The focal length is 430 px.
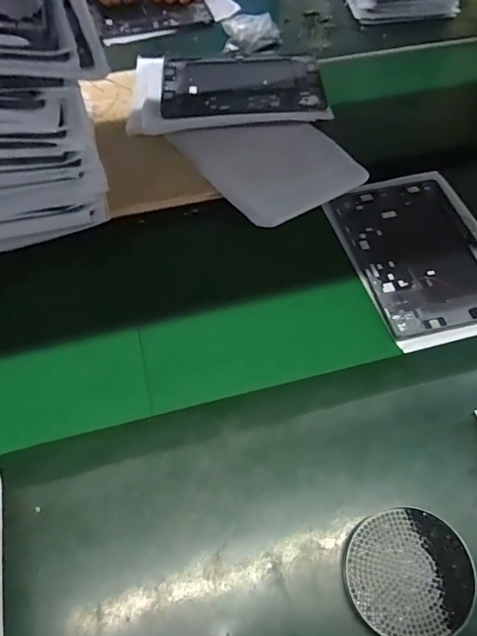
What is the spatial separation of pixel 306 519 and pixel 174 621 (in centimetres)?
14.8

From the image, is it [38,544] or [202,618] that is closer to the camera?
[202,618]

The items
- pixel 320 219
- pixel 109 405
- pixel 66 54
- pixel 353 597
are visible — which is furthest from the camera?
pixel 320 219

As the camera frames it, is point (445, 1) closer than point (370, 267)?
No

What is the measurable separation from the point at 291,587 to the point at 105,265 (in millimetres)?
525

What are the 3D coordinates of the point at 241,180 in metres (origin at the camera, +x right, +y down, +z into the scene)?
(0.008, -0.193, 0.672)

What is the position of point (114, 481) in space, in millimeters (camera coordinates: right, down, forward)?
(-125, 166, 426)

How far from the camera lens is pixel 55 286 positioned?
0.706 metres

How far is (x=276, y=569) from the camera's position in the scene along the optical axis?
0.364 m

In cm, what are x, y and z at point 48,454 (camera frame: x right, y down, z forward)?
(-19.2, 14.1, 43.9)

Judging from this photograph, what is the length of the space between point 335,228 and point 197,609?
0.488 metres

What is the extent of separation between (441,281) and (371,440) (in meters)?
0.243

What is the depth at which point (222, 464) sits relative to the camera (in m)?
0.427

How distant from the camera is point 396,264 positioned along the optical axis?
568mm

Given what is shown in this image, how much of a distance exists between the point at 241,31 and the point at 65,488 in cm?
84.9

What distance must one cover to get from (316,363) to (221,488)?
20.1 cm

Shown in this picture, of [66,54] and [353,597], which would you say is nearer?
[353,597]

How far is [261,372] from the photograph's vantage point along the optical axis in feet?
1.796

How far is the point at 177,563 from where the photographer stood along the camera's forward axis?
37.4cm

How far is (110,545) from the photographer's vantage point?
38.9 centimetres

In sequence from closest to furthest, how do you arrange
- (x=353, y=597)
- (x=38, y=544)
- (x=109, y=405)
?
(x=353, y=597)
(x=38, y=544)
(x=109, y=405)

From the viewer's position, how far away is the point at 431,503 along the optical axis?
0.385 m

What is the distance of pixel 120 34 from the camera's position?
96.4cm
